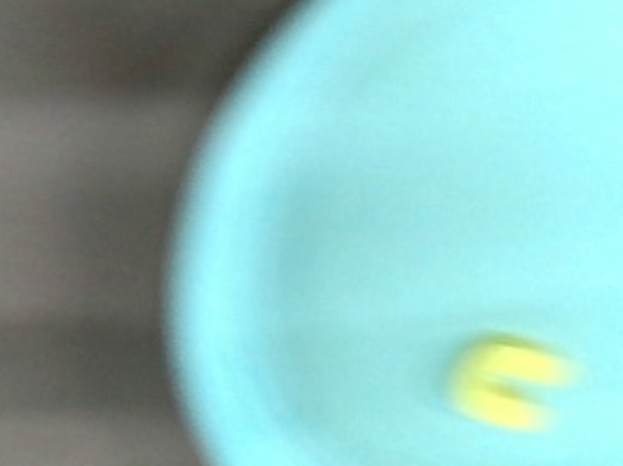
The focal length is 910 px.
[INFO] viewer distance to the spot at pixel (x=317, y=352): 24.1 centimeters
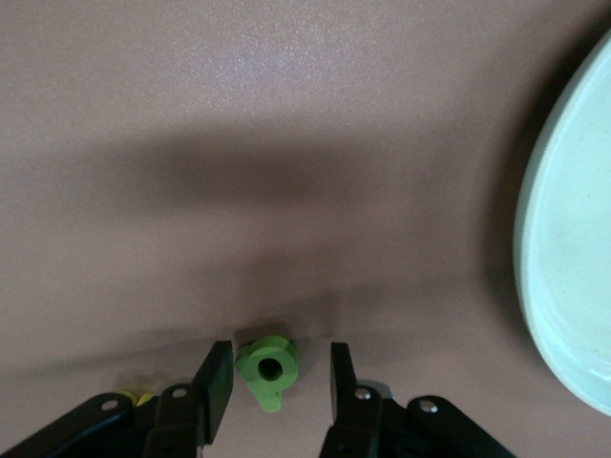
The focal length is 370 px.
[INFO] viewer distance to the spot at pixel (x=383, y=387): 16.6 centimeters
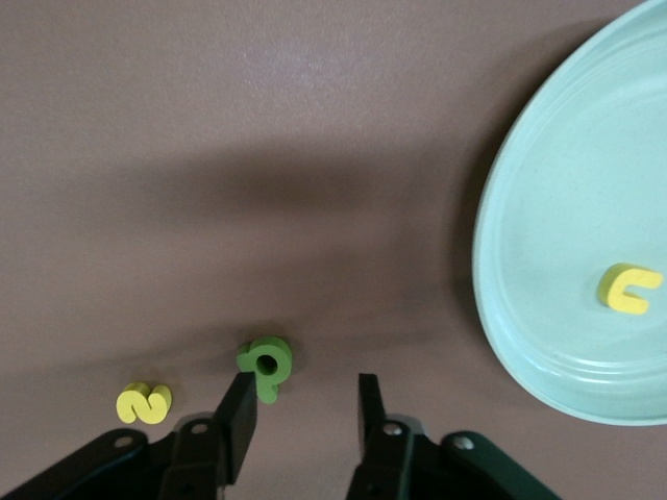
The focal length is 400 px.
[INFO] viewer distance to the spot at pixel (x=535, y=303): 20.1 centimeters
